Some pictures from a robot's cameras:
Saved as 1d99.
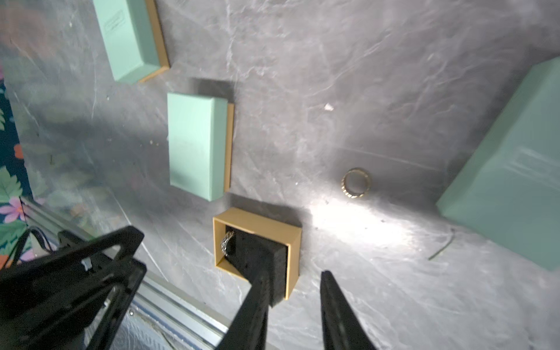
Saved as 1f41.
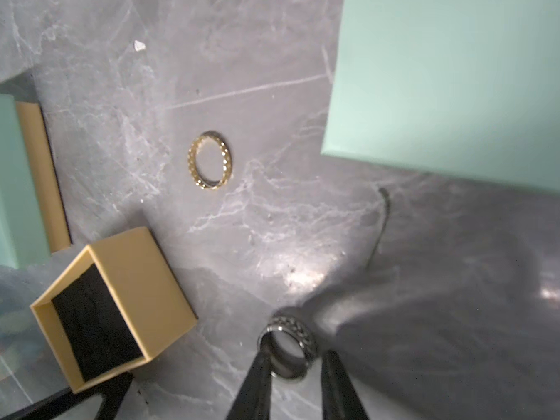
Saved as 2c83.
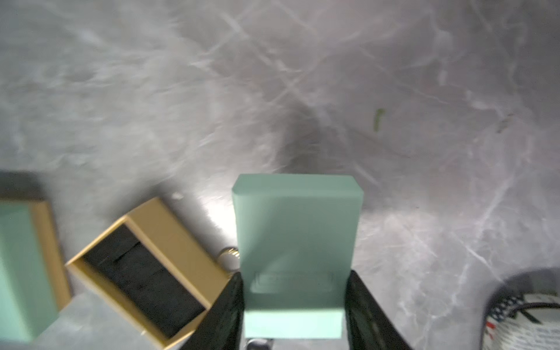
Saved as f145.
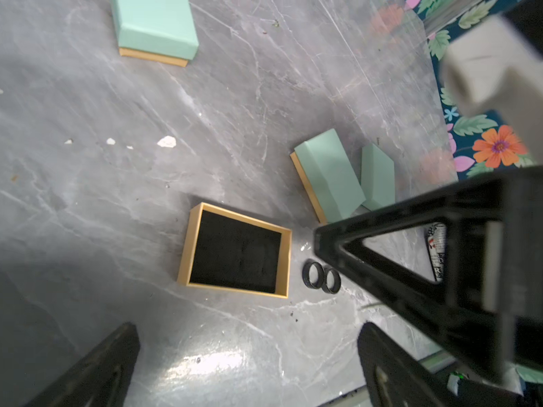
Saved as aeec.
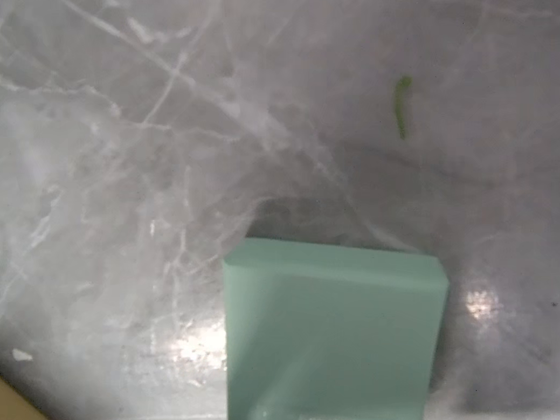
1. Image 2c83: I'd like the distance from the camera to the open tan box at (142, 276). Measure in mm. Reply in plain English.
The camera depth at the open tan box at (142, 276) is 121 millimeters.
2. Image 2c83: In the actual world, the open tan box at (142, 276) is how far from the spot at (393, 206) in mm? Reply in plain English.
The direct distance between the open tan box at (142, 276) and the spot at (393, 206) works out to 164 millimeters.
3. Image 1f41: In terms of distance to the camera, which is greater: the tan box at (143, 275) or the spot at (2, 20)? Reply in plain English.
Depth comparison of the tan box at (143, 275) and the spot at (2, 20): the farther is the spot at (2, 20).
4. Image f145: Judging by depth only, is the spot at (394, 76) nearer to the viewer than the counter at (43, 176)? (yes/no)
no
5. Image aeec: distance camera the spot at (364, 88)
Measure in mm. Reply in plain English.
The estimated depth of the spot at (364, 88) from the camera is 86 millimeters.
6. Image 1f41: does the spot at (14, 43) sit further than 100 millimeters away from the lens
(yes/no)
yes
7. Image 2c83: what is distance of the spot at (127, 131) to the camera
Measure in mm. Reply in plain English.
The spot at (127, 131) sits 119 millimeters from the camera.
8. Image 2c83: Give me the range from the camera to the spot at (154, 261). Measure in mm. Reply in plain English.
The spot at (154, 261) has a depth from the camera of 120 millimeters.
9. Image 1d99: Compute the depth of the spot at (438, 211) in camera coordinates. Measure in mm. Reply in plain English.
The camera sees the spot at (438, 211) at a depth of 125 millimeters.
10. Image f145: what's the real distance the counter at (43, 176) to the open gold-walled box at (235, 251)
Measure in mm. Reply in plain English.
The actual distance between the counter at (43, 176) and the open gold-walled box at (235, 251) is close to 118 millimeters.
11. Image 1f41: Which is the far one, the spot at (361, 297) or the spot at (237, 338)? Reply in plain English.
Of the two, the spot at (361, 297) and the spot at (237, 338), the farther is the spot at (237, 338).
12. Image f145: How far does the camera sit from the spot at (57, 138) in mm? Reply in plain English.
The range from the camera to the spot at (57, 138) is 122 millimeters.
